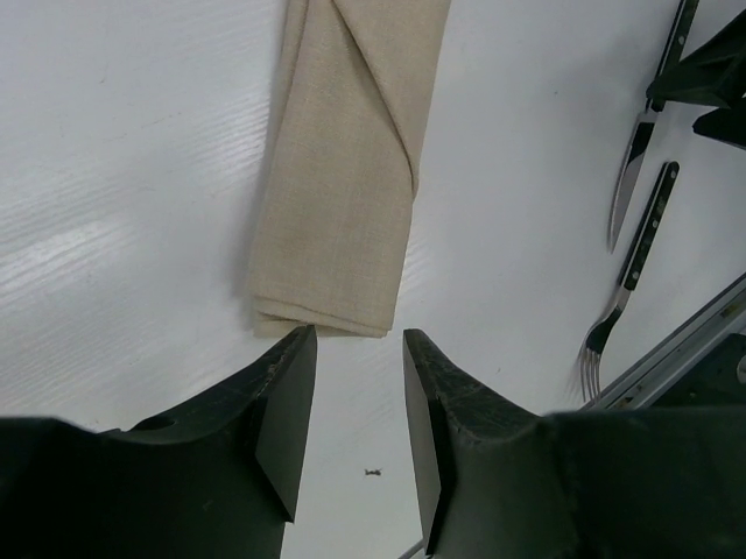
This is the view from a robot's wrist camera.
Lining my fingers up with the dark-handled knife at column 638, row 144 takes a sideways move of 8.5 inches right.
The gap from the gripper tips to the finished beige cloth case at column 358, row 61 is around 6.5 inches.
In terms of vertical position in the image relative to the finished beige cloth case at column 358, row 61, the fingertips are further down.
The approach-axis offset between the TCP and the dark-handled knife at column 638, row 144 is 9.1 inches.
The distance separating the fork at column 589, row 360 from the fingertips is 11.3 inches.
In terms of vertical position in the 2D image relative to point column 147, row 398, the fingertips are further up.
